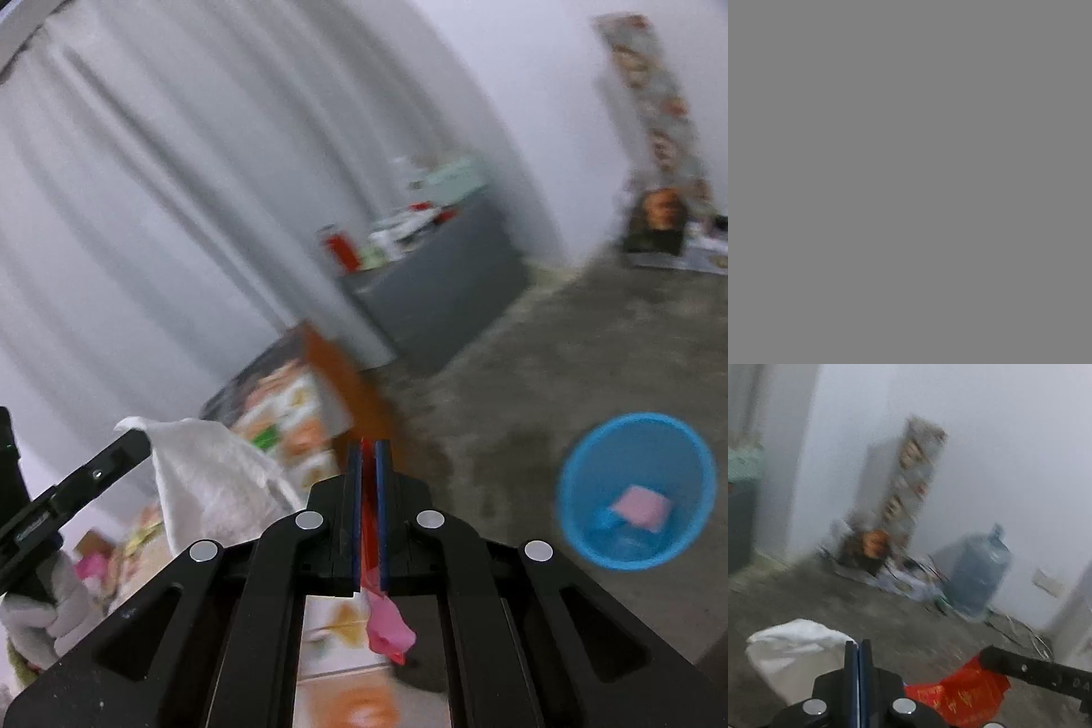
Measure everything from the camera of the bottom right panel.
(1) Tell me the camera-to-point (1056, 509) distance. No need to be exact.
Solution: Its depth is about 4 feet.
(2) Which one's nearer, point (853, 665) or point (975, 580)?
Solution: Point (853, 665) is closer to the camera.
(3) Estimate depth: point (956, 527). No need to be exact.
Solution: That's 5 feet.
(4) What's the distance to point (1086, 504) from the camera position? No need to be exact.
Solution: 4 feet from the camera.
